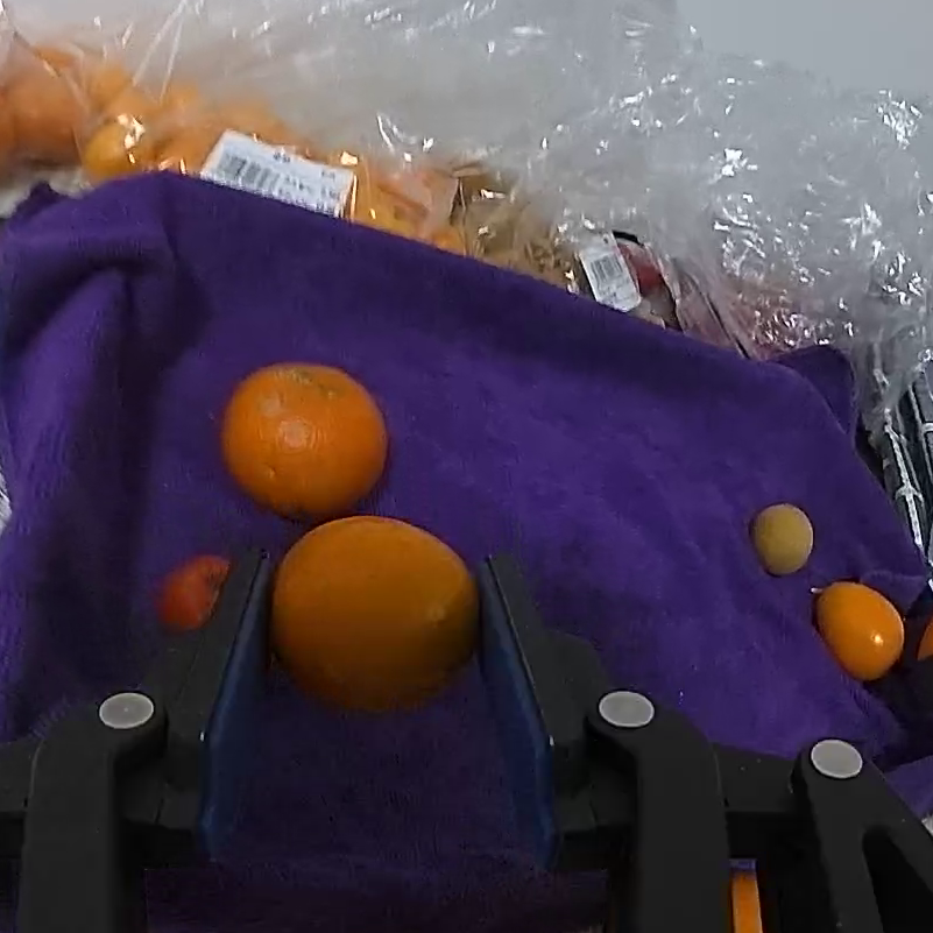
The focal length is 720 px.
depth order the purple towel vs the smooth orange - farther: The purple towel
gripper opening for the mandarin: 41 mm
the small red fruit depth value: 135 mm
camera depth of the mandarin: 167 mm
